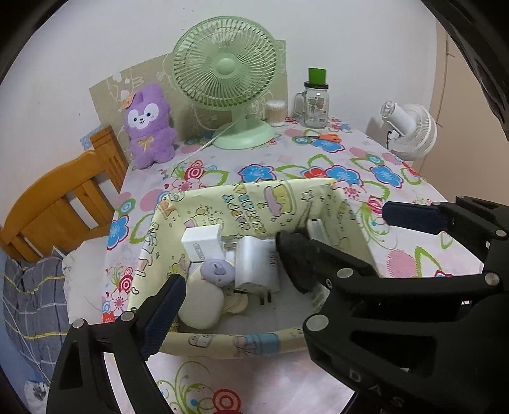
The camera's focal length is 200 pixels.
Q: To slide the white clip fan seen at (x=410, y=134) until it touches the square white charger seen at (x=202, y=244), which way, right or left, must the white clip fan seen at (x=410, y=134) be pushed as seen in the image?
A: Left
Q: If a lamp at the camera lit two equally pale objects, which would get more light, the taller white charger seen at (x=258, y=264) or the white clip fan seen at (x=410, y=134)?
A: The taller white charger
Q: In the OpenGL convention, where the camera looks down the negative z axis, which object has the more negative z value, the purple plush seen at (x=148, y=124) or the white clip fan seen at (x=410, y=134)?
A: The white clip fan
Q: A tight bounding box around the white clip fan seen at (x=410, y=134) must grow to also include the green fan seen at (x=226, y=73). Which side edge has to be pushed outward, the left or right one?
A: Left
